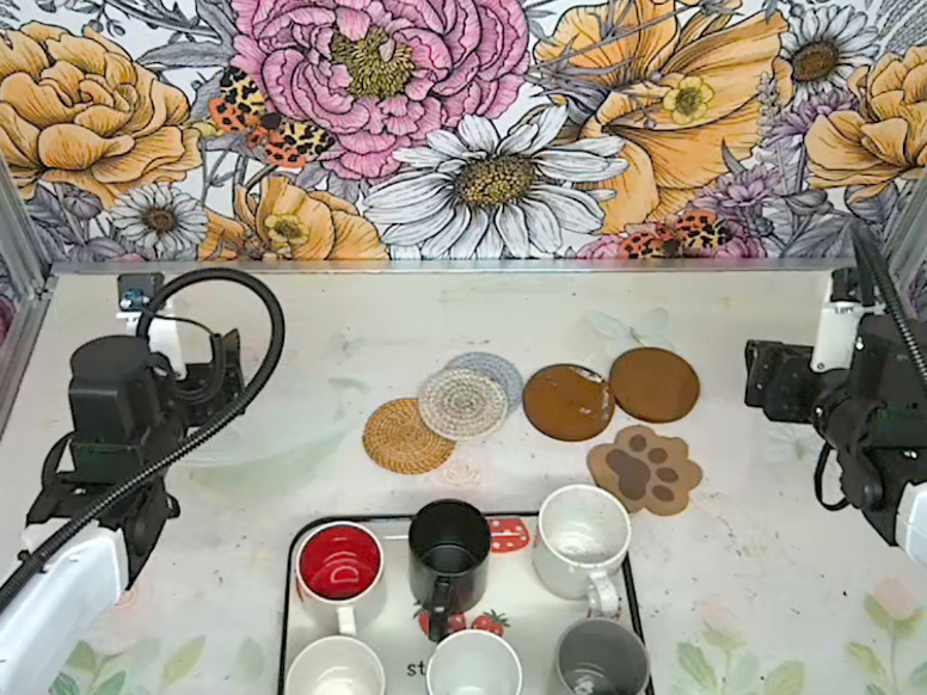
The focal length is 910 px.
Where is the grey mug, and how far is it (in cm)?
(602, 664), 85.2 cm
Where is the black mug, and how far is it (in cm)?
(449, 541), 92.1 cm
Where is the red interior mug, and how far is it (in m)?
(341, 563), 0.932 m
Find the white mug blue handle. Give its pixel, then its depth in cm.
(474, 683), 85.8 cm
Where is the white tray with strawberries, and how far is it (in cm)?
(364, 683), 85.4 cm
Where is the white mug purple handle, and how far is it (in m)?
(336, 686), 0.860 m
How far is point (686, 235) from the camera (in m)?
1.264
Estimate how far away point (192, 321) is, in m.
0.702
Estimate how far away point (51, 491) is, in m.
0.639
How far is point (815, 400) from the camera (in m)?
0.788
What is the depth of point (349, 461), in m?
1.048
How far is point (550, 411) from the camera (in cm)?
109.9
